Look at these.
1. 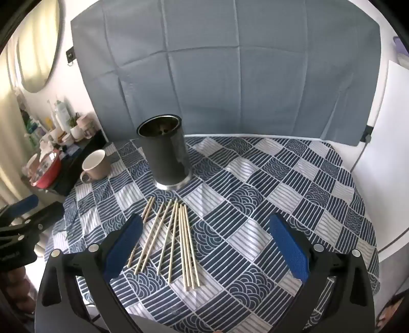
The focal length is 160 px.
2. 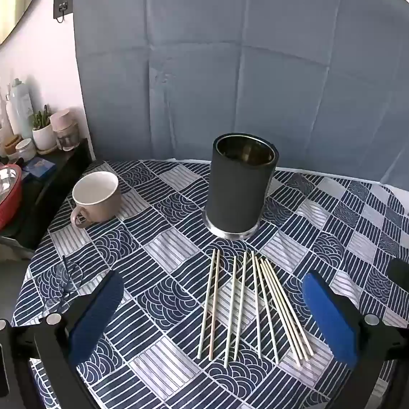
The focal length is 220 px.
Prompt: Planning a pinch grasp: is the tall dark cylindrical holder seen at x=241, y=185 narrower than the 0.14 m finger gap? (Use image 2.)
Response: yes

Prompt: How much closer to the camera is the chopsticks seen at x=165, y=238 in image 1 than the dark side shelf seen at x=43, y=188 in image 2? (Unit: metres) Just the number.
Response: 0.067

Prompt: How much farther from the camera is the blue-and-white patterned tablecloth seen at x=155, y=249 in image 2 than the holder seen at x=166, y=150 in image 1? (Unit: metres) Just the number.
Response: 0.054

